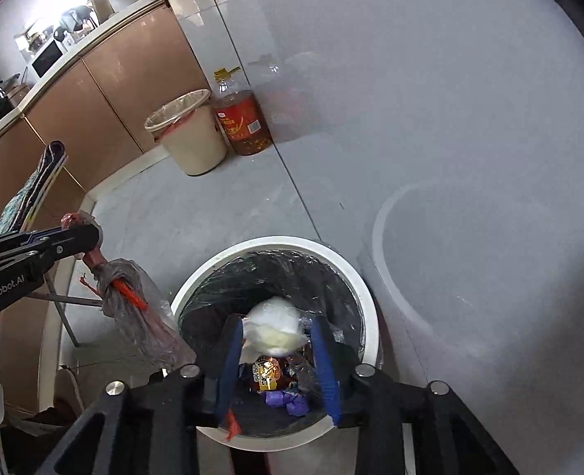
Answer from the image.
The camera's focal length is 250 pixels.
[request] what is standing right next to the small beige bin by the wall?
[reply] a plastic bottle with amber liquid and a red label is next to it.
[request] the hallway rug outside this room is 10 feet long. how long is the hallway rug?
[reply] 10 feet
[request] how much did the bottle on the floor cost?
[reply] i can't tell the bottle's price from a photo.
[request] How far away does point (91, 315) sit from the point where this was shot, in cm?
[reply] about 65.5 cm
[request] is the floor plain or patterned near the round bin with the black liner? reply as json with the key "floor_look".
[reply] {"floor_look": "plain"}
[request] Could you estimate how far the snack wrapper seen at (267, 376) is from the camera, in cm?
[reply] about 31.3 cm
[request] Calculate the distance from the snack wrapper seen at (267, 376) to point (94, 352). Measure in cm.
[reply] about 67.4 cm
